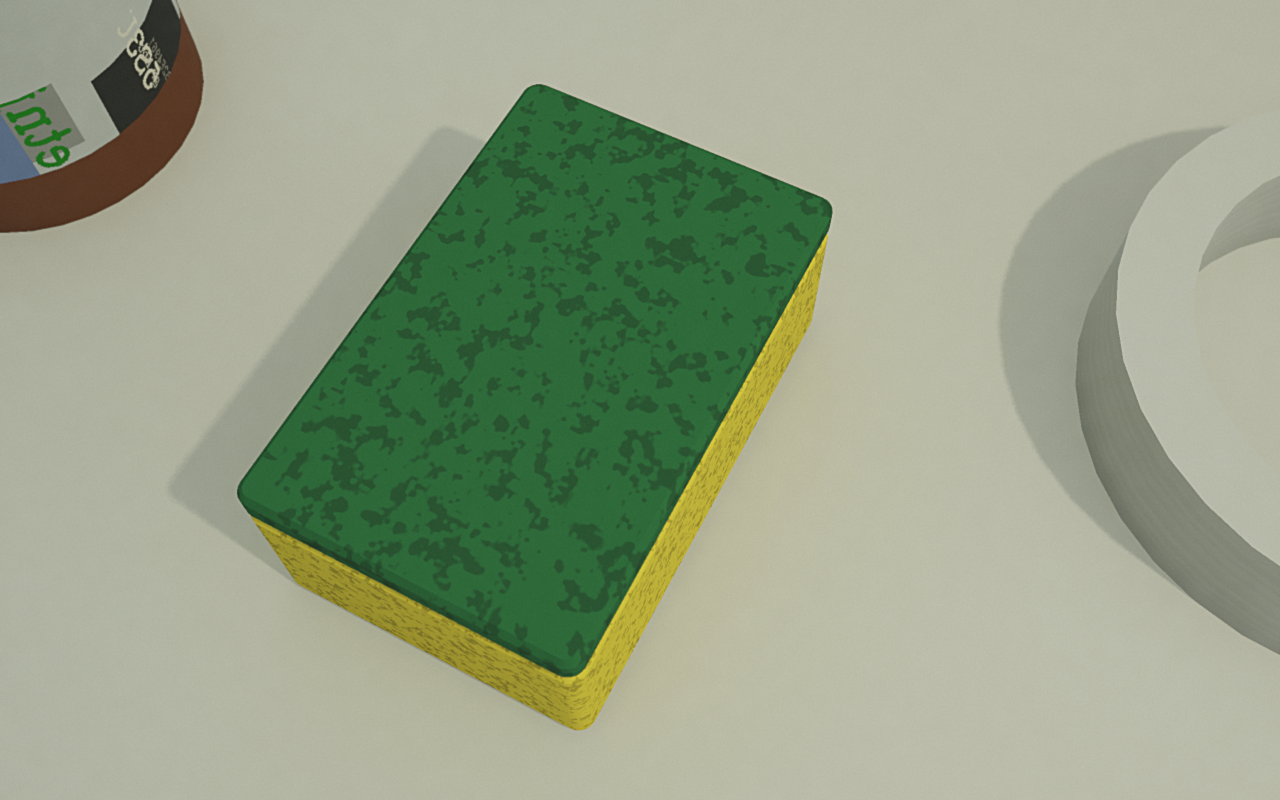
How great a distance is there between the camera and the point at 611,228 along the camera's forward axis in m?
0.211

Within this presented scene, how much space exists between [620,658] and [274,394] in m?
0.082

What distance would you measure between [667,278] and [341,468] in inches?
2.25

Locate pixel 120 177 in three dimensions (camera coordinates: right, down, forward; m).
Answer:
(-0.099, -0.043, 0.255)

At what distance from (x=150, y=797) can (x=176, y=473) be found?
55 mm

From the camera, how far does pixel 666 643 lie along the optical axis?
217 millimetres

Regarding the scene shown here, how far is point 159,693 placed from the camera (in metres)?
0.214

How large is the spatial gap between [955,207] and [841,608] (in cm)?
8.5

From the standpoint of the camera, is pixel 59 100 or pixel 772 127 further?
pixel 772 127

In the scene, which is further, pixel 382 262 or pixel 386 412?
pixel 382 262

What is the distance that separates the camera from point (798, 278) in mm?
209

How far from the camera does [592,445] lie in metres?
0.194

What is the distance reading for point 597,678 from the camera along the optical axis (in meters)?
0.195

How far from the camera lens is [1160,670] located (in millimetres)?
214

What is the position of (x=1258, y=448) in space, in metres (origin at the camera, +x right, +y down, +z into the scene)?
(0.107, 0.008, 0.232)

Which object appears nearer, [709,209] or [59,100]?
[709,209]

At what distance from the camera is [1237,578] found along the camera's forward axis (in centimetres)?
20.6
